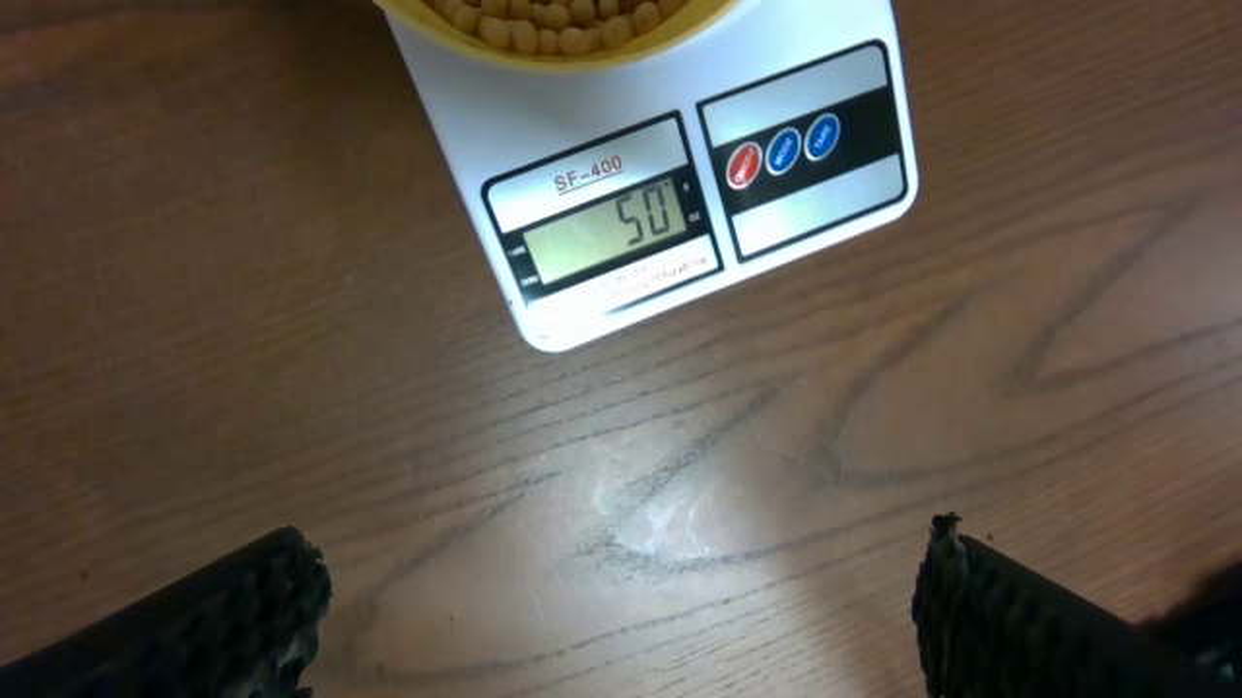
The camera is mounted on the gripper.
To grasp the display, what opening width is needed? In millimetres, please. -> 18
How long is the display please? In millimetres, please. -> 52
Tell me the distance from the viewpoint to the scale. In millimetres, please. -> 205
